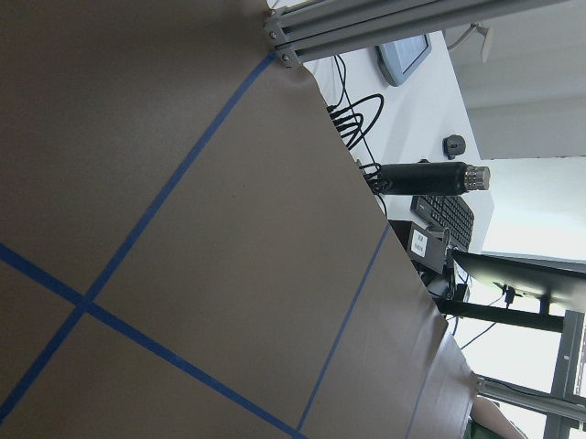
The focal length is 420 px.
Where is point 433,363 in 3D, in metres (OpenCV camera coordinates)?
(0.333, 0.337, 1.006)

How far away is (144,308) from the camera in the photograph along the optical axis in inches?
16.67

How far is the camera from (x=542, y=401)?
3.857 ft

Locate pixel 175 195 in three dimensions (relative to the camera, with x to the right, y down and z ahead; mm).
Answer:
(-122, -27, 443)

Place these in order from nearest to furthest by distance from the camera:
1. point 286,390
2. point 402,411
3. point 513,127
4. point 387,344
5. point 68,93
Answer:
point 68,93 → point 286,390 → point 387,344 → point 402,411 → point 513,127

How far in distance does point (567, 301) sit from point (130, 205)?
3.355 ft

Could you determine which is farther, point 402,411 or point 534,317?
point 534,317

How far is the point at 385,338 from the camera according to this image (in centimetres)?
81.4

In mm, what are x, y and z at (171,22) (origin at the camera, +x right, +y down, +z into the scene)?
(-122, -201, 428)

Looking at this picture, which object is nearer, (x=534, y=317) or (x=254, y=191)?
(x=254, y=191)

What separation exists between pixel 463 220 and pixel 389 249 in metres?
0.66

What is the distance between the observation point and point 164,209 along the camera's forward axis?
43.4 cm

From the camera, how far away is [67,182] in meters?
0.36

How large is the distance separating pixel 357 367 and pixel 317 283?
20.6cm

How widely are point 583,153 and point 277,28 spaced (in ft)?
6.70

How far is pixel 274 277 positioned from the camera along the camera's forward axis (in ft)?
1.86

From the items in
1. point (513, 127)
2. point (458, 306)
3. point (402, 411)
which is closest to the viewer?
point (402, 411)

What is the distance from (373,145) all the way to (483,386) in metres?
0.85

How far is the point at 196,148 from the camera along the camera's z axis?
0.46 meters

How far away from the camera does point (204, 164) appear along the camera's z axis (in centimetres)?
46.9

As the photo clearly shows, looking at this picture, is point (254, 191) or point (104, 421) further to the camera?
point (254, 191)

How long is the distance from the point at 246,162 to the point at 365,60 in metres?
0.51

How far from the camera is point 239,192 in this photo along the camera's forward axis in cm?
51.0
